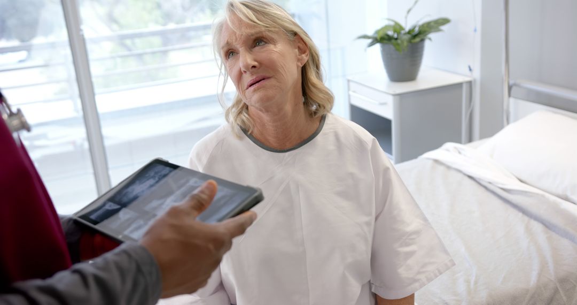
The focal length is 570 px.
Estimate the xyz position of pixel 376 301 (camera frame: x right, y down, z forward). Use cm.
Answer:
(21, 35, 136)

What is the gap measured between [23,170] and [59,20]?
265 centimetres

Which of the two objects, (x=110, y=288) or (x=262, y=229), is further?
(x=262, y=229)

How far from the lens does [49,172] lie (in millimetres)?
3225

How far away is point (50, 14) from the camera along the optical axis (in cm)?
296

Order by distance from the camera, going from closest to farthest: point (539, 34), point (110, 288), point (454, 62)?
1. point (110, 288)
2. point (539, 34)
3. point (454, 62)

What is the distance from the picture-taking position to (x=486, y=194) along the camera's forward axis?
81.4 inches

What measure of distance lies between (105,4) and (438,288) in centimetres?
231

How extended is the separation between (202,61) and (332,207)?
2259mm

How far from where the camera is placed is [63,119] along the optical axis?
10.4 ft

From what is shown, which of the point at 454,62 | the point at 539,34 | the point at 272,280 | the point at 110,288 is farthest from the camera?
the point at 454,62

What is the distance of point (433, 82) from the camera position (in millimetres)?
2979

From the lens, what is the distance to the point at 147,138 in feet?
11.1

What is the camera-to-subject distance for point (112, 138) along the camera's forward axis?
130 inches

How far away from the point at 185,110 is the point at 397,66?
4.17ft

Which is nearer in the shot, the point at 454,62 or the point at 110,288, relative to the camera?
the point at 110,288

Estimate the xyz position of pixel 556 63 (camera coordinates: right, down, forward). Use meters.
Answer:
(1.20, -0.39, 2.55)

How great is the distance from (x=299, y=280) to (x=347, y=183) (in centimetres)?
24

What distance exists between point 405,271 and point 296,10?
2.51 meters

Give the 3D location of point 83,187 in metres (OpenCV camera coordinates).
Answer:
(-1.20, 0.20, 3.33)

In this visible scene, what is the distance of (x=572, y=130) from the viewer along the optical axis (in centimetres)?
214

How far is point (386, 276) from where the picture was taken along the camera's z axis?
1299mm
